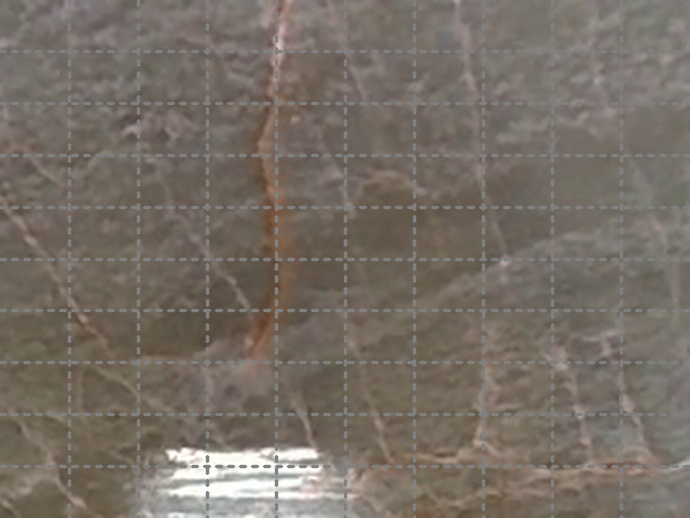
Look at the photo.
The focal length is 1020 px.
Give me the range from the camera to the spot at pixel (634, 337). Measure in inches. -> 3.3 inches
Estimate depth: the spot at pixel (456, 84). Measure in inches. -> 2.9 inches
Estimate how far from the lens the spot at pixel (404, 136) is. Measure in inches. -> 3.0 inches
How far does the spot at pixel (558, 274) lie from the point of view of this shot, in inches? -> 3.2 inches
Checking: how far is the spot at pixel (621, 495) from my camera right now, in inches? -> 3.6 inches
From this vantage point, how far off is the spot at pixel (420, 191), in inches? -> 3.1 inches
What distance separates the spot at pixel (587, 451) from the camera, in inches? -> 3.5 inches
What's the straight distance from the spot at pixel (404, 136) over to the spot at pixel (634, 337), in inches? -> 1.0 inches
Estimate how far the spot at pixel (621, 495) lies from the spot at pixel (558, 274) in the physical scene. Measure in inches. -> 0.9 inches
